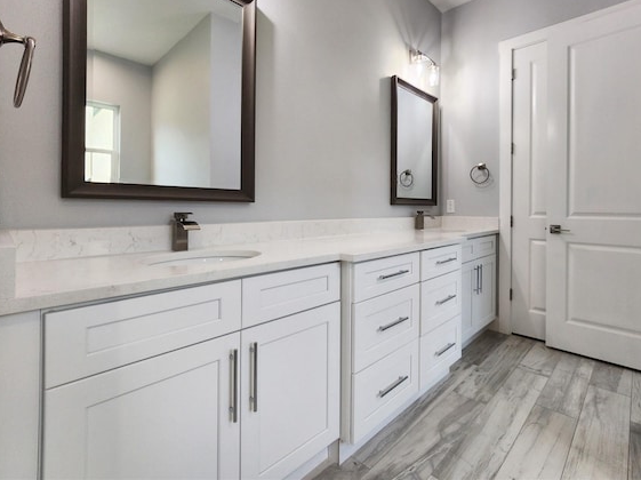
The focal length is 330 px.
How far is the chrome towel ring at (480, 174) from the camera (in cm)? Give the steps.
Endpoints: (480, 162), (480, 186)
Real span: about 20.3 cm
Span in pixels = 186 - 162 = 24 px
Distance = focal length * real span / span in pixels = 330 * 20.3 / 24 = 279.1 cm
